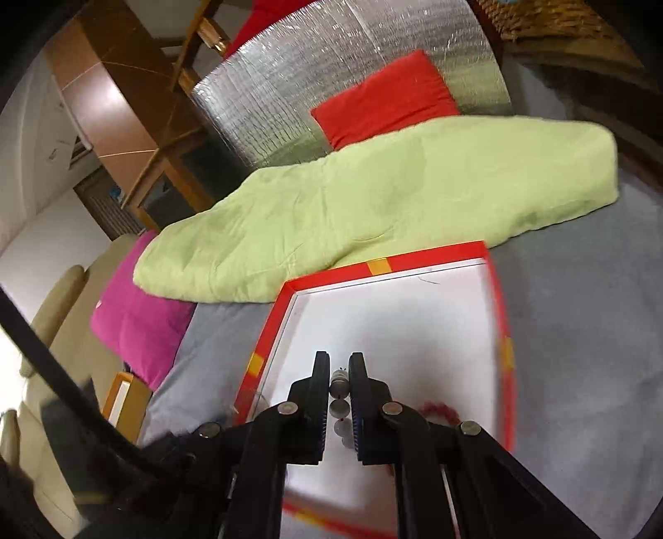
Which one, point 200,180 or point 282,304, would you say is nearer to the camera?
point 282,304

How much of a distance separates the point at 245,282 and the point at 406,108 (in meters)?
0.604

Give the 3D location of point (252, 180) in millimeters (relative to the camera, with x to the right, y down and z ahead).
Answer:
(-221, -295, 605)

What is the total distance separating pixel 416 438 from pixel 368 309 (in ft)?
0.726

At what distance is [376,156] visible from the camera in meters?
0.336

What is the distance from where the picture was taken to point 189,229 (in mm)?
474

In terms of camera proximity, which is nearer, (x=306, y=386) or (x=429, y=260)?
(x=306, y=386)

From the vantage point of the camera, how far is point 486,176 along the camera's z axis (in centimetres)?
23.4

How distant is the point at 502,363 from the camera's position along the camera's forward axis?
0.530ft

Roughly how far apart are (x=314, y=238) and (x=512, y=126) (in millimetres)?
315

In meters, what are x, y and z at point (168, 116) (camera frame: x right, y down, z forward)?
(-0.642, -0.674, 0.642)

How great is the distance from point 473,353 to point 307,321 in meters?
0.202

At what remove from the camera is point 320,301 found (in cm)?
33.2

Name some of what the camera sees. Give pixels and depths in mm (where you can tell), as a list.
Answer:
- box (414,257): 267 mm
- red bracelet (439,410)

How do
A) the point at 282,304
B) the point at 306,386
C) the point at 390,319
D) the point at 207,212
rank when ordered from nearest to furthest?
the point at 306,386 < the point at 390,319 < the point at 282,304 < the point at 207,212

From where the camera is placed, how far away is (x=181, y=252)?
1.372 feet

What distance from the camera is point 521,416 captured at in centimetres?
13.5

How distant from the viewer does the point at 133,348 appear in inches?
17.31
